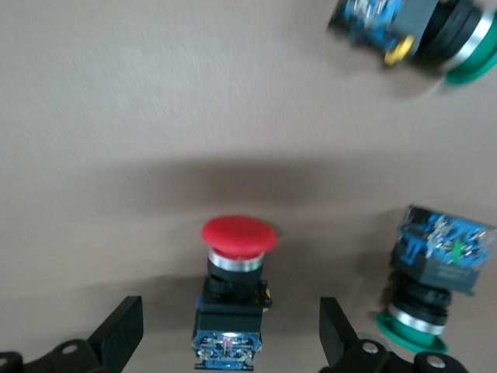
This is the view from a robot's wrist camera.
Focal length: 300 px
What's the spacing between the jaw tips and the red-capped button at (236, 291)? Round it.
2 centimeters
